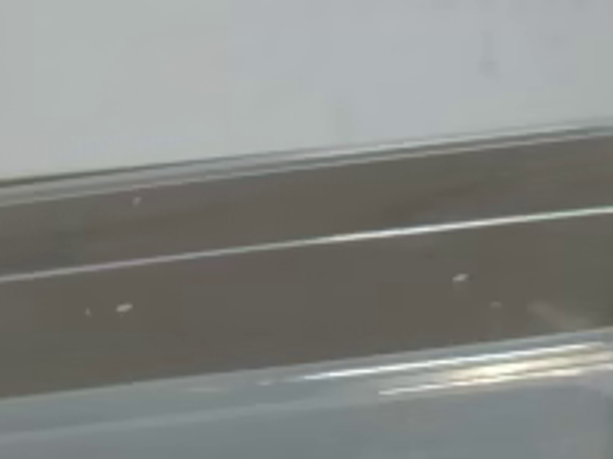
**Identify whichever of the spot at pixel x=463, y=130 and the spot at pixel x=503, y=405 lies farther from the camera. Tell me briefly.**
Looks like the spot at pixel x=463, y=130.

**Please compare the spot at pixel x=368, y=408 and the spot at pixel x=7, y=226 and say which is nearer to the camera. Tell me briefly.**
the spot at pixel x=368, y=408

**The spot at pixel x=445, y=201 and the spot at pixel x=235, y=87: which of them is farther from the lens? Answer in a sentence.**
The farther one is the spot at pixel x=235, y=87.

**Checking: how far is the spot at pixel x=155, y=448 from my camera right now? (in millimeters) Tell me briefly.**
Roughly 252 mm from the viewpoint.

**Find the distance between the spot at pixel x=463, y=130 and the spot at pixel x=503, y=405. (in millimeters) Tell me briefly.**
About 384 mm, straight-line.

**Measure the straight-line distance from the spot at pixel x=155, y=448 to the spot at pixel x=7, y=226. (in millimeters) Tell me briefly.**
Around 148 mm, point to point.

